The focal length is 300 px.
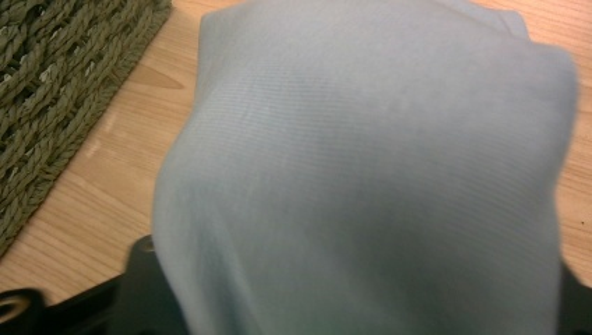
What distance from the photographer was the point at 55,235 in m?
0.129

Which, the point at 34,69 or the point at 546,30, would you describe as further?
the point at 546,30

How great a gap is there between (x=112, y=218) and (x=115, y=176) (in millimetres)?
19

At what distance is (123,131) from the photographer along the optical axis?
0.145 meters

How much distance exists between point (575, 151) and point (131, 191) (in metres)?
0.209

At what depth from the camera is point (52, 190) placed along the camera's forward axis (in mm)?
135

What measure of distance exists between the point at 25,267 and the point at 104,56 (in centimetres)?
9.5

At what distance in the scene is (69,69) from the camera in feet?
0.398

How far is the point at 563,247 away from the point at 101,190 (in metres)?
0.204

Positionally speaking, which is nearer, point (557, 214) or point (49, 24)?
point (49, 24)

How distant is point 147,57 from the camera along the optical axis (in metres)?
0.160

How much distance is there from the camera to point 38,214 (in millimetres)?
131

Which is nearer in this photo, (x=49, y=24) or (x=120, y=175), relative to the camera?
(x=49, y=24)

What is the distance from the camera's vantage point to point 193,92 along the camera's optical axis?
153mm

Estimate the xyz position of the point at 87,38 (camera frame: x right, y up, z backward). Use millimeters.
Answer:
(-86, 53, -124)

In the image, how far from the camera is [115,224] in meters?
0.131

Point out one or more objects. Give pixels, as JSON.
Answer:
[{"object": "fabric", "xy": [363, 173]}]

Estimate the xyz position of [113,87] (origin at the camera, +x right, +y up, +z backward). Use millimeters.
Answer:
(-89, 39, -148)
